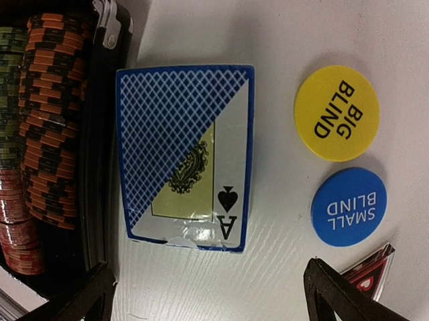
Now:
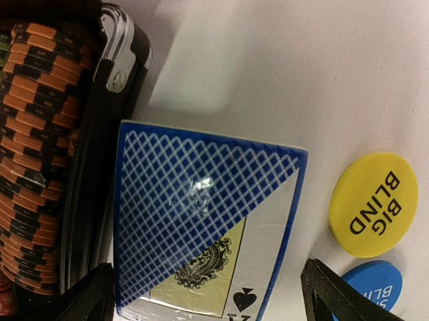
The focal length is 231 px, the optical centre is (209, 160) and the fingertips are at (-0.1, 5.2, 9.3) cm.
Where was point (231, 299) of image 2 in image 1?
[217, 200]
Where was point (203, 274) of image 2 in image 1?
[190, 177]
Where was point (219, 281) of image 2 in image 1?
[204, 182]
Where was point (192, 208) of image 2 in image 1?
[173, 122]
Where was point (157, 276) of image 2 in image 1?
[155, 187]
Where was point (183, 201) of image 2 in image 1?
[166, 117]
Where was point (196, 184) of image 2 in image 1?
[174, 102]
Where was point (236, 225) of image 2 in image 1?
[208, 129]
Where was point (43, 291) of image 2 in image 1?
[67, 225]
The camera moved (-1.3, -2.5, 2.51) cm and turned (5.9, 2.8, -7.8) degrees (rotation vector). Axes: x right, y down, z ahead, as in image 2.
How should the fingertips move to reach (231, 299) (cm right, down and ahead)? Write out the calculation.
In image 1: (217, 200)
Lens distortion: too large to triangulate
Depth by eye: about 7.8 cm
Right of the camera: about 0.8 cm
Down from the camera: about 5.4 cm
From the fingertips = (right, down, depth) - fingertips = (0.8, 5.4, 7.8) - (-0.1, 5.2, 9.3) = (0.9, 0.2, -1.5) cm
If I closed now, would that point be between the fingertips? yes
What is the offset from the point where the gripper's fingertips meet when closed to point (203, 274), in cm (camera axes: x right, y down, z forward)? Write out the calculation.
In image 1: (190, 177)
Lens distortion: too large to triangulate
Depth by eye: about 7.8 cm
Right of the camera: about -0.2 cm
Down from the camera: about 4.2 cm
From the fingertips = (right, down, depth) - fingertips = (-0.2, 4.2, 7.8) - (-0.1, 5.2, 9.3) = (-0.1, -1.0, -1.5) cm
If I closed now, would that point be between the fingertips? maybe
